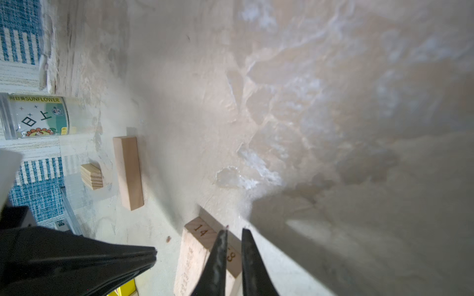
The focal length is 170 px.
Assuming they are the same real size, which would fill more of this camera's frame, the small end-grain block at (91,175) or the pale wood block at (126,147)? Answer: The pale wood block.
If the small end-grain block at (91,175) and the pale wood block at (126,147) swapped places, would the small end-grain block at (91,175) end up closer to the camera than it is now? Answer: Yes.
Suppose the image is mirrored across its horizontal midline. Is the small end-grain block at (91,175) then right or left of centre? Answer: Left.
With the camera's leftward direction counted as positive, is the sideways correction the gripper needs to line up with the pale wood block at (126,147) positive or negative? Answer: Positive.
